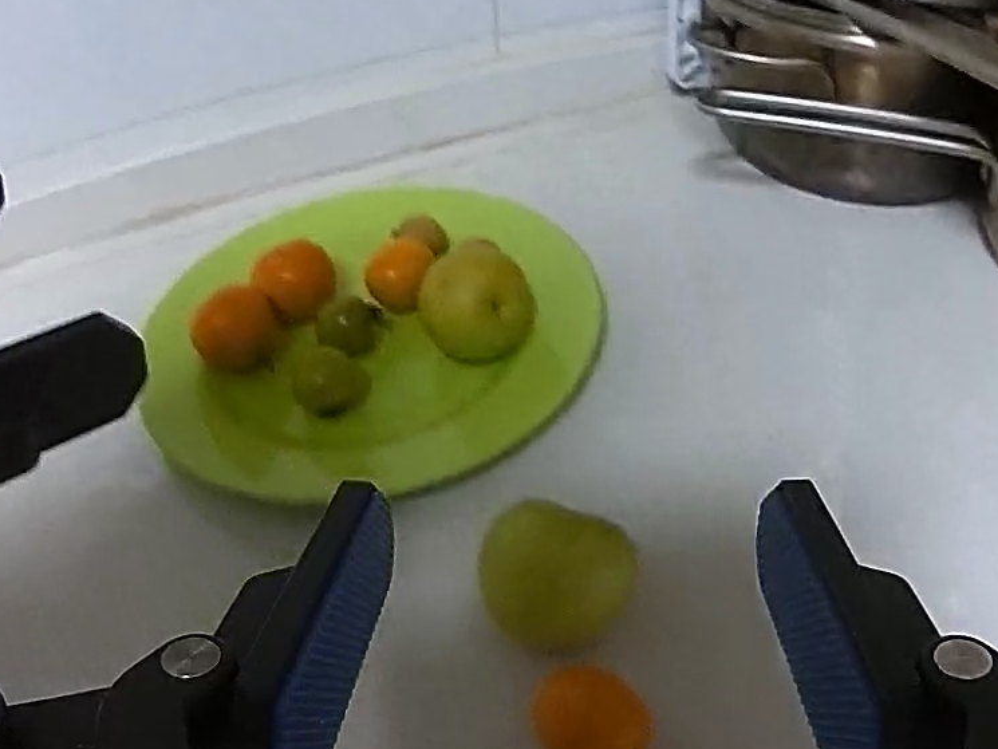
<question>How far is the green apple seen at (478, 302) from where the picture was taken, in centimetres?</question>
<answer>That's 33.3 cm.</answer>
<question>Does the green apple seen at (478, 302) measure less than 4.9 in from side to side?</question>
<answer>Yes.</answer>
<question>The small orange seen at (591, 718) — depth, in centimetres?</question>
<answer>That's 20.4 cm.</answer>
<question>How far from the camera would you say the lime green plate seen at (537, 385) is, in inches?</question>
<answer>It's about 12.9 in away.</answer>
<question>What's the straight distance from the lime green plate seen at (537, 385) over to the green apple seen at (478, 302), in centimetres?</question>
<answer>Looks like 4.1 cm.</answer>
